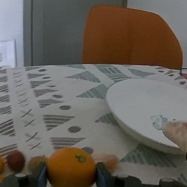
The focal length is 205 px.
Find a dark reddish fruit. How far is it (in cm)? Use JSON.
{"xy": [15, 159], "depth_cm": 22.5}
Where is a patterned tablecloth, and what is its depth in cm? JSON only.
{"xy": [9, 111], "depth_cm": 32.2}
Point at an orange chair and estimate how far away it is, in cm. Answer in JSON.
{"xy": [129, 36], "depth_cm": 79.0}
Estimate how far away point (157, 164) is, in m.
0.250
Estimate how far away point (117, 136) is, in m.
0.291
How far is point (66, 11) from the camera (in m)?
1.496
